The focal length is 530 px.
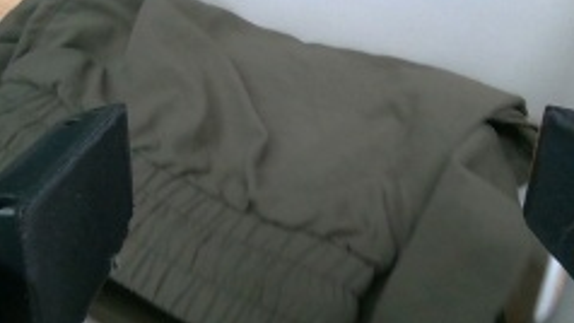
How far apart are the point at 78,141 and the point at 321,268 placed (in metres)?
0.120

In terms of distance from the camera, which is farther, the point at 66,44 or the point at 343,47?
the point at 343,47

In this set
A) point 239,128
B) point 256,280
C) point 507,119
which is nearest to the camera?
point 256,280

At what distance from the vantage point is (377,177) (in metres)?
0.209

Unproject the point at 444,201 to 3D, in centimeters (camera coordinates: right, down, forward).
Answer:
(5.1, 1.3, 17.3)

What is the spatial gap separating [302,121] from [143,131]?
0.240 feet

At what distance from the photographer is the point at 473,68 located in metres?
0.247

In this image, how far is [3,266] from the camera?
2.58 inches

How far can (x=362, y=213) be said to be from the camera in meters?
0.194

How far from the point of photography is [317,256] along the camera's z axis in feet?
0.614

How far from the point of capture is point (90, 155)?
8.0 centimetres

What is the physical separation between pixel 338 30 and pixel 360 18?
16 mm

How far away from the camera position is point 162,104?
23.2 centimetres

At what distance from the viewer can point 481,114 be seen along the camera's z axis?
206 mm

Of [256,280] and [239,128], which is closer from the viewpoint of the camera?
[256,280]

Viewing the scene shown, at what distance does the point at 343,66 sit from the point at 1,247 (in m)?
0.220

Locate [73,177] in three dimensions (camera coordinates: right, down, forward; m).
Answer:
(-0.031, 0.002, 0.076)

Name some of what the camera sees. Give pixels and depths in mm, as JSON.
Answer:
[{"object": "garment", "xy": [273, 107], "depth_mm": 254}]
